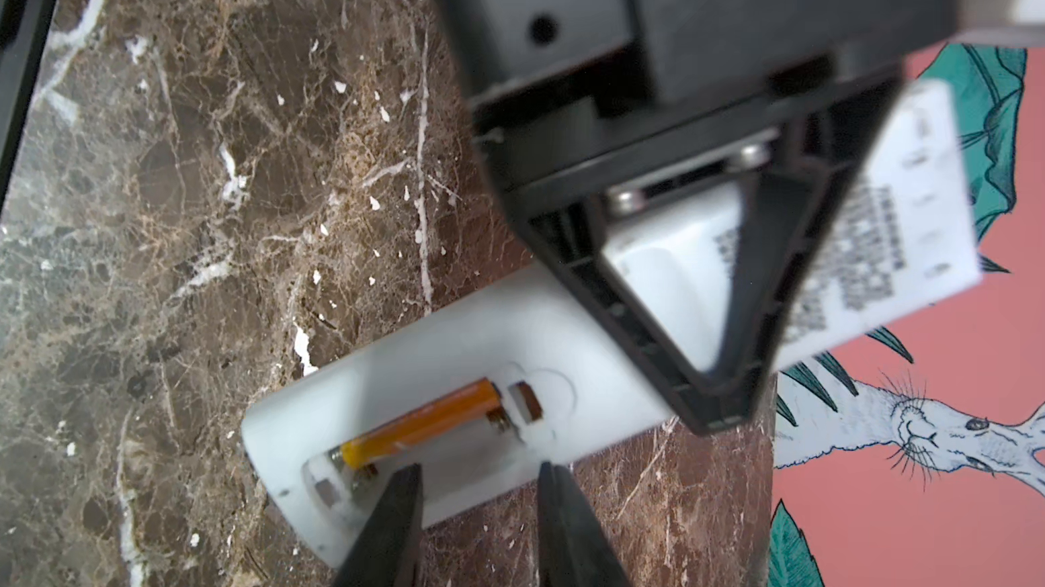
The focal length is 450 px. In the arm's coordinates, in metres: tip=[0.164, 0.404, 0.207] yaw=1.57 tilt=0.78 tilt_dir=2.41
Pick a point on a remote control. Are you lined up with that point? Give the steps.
Remote control: pixel (466, 333)
Going straight down, the gripper lands at: (281, 356)
Offset right in the picture ≈ 0.006 m
Offset up in the picture ≈ 0.029 m
Picture right, in the arm's axes = (cos(yaw), sin(yaw)) = (cos(1.57), sin(1.57)) = (0.001, 1.000)
Picture up, in the arm's axes = (-sin(yaw), cos(yaw)) = (-1.000, 0.001)
Move = offset right × picture right + offset up × picture up = 0.006 × (0.001, 1.000) + 0.029 × (-1.000, 0.001) = (-0.029, 0.006) m
New position = tip + move = (0.164, 0.404) + (-0.029, 0.006) = (0.135, 0.410) m
Length of the move = √((-0.029)² + 0.006²) = 0.030 m
Lined up (within 0.02 m)? 0.030 ≥ 0.02, so no
